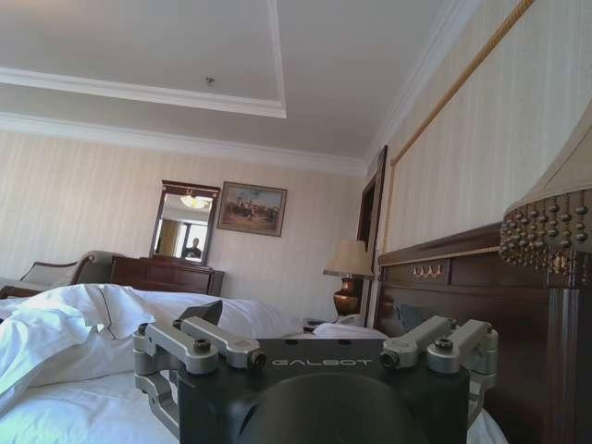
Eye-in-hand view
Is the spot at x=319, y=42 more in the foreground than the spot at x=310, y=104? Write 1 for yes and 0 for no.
1

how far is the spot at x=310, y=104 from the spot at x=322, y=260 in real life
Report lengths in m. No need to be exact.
1.9

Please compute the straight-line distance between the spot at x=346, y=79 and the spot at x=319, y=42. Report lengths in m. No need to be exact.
0.5

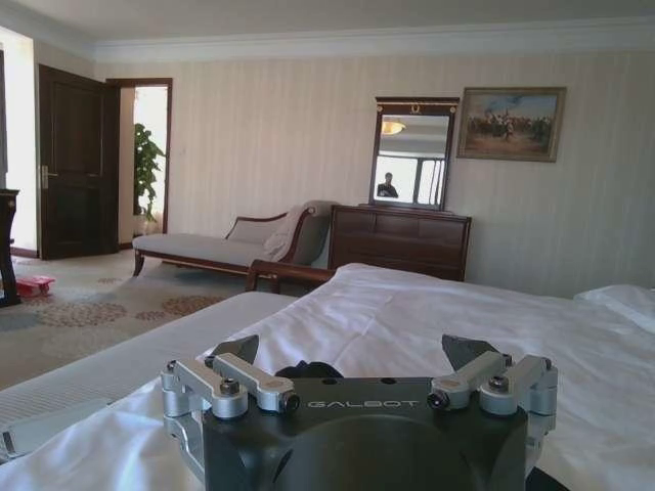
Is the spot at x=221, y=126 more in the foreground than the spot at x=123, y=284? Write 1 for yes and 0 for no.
0

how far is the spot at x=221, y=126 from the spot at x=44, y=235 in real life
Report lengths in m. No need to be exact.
2.2

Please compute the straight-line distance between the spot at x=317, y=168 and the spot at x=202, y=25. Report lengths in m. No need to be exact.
1.8

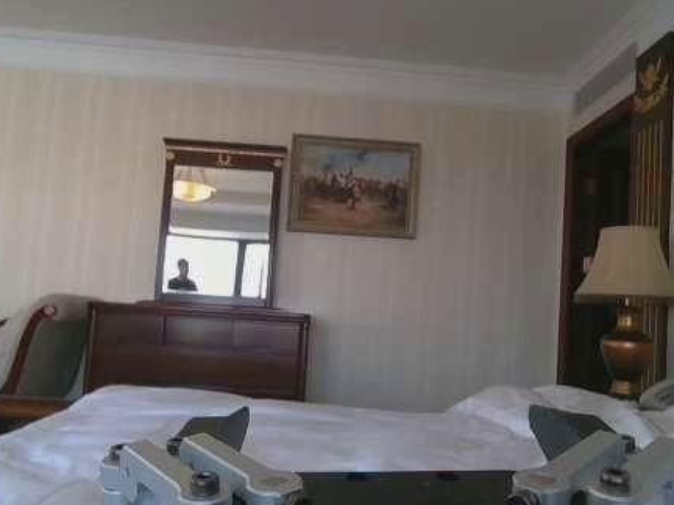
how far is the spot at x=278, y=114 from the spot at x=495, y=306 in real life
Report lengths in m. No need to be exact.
1.8

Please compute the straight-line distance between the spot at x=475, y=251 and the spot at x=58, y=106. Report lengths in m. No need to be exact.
2.7

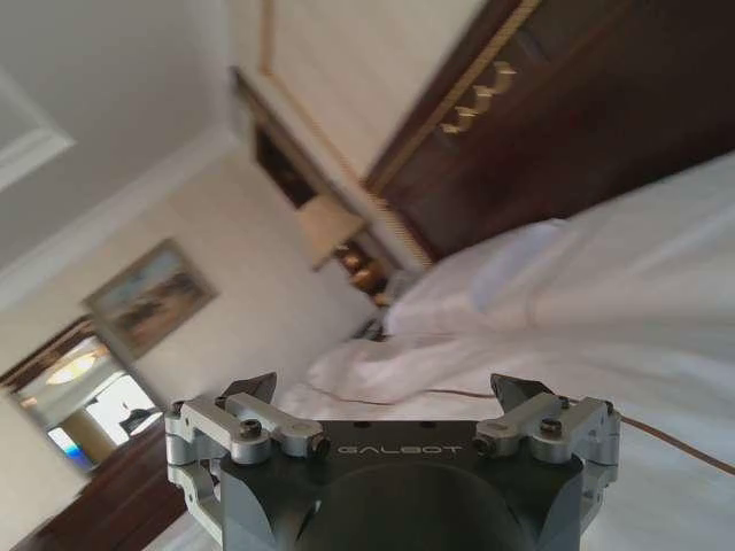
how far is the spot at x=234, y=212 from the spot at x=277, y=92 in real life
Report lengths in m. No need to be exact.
1.5

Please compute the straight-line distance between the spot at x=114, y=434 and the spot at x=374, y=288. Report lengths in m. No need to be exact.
2.3

